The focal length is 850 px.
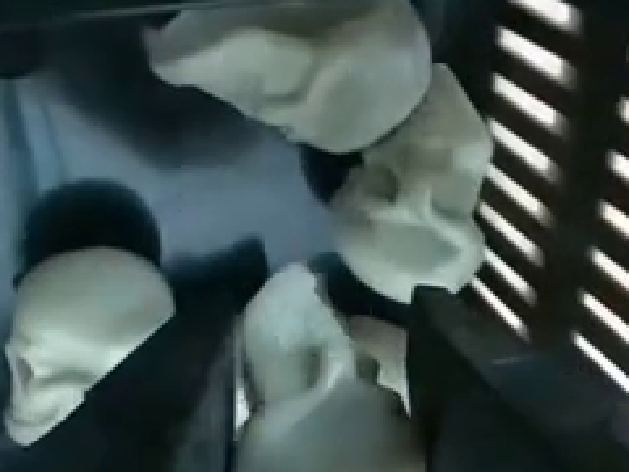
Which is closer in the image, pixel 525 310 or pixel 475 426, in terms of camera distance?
pixel 475 426

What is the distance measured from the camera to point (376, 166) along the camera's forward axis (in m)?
0.120

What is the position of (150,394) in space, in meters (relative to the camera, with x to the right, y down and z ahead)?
(-0.015, 0.014, 0.076)

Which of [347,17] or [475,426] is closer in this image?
[475,426]

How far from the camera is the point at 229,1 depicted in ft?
0.204

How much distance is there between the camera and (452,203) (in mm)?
118

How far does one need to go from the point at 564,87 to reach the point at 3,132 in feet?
0.244

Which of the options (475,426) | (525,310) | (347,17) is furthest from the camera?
(525,310)

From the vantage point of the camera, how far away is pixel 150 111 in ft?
0.387

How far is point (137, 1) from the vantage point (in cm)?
6.0

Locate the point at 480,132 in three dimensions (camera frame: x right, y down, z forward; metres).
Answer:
(0.023, -0.015, 0.120)

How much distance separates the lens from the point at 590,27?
10.2 centimetres

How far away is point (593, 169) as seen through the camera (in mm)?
109

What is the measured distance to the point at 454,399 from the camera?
0.295ft

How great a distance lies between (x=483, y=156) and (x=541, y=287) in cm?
2.1

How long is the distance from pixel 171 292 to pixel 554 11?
0.070m

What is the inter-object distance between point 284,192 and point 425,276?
26 millimetres

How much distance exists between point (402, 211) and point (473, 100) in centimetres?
2.2

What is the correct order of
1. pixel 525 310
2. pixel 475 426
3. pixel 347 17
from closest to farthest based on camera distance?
pixel 475 426 → pixel 347 17 → pixel 525 310

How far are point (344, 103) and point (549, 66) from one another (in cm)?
2.7

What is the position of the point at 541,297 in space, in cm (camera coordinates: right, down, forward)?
(3.2, 0.9, 12.5)

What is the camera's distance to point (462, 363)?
0.288 feet
